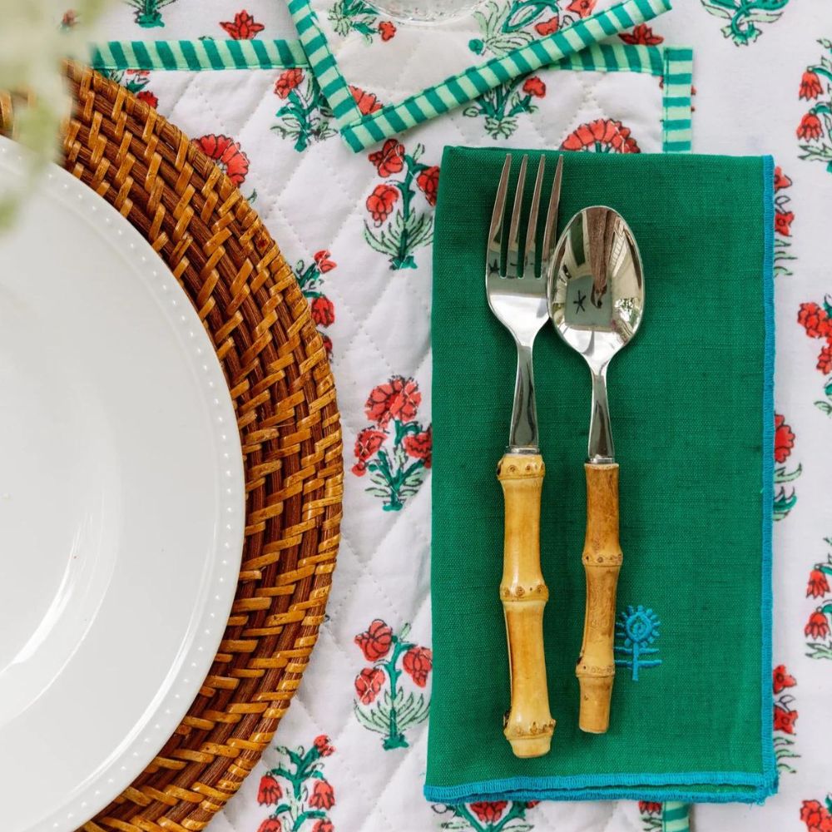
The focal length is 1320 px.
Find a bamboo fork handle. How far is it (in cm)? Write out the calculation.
Location: (524, 606)
Endpoints: (519, 453), (529, 755)
Size in pixels = √((529 − 519)² + (755 − 453)²) = 302 px
Real size ≈ 10.4 cm
Distance = focal length × real size ÷ size in pixels = 1320 × 10.4 ÷ 302 = 45.5 cm
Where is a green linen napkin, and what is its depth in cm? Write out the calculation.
Location: (664, 492)
Endpoints: (604, 796), (629, 157)
Size in pixels = √((629 − 604)² + (796 − 157)²) = 639 px
Real size ≈ 22.9 cm
Distance = focal length × real size ÷ size in pixels = 1320 × 22.9 ÷ 639 = 47.3 cm
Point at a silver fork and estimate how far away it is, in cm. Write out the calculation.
Location: (522, 455)
Endpoints: (522, 160), (527, 755)
Size in pixels = √((527 − 522)² + (755 − 160)²) = 595 px
Real size ≈ 20.6 cm
Distance = focal length × real size ÷ size in pixels = 1320 × 20.6 ÷ 595 = 45.7 cm
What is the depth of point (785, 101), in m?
0.483
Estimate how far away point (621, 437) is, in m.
0.472
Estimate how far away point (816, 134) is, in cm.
48.3
